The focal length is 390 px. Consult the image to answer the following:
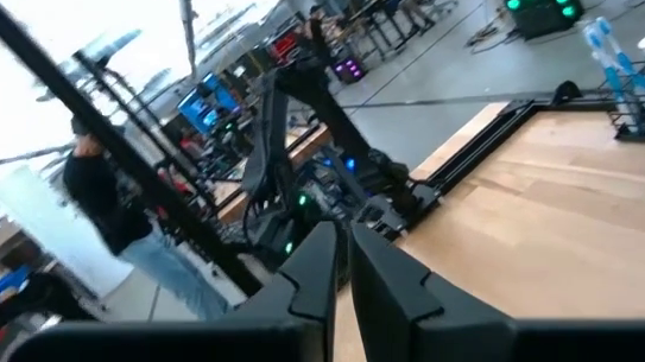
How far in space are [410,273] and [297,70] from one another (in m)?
0.645

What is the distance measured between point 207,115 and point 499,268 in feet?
10.818

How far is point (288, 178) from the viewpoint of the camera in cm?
58.1

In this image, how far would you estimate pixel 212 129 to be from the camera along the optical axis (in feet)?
11.695

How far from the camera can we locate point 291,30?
5.438 meters

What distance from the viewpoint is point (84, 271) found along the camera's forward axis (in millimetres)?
5314

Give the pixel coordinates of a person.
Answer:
(109, 211)

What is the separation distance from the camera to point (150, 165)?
67.3cm

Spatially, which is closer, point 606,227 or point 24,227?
point 606,227

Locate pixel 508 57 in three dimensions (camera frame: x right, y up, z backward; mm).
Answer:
(1716, 1140, -3564)

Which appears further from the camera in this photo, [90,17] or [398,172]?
[90,17]

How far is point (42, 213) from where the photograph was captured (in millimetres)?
5045

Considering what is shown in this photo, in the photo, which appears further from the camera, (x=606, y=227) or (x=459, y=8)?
(x=459, y=8)

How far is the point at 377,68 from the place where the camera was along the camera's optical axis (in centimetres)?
640.6

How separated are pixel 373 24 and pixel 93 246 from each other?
5.295 meters

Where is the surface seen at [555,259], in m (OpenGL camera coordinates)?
(0.325, -0.109, -0.548)

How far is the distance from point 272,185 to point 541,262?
40.2 centimetres

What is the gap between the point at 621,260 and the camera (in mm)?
487
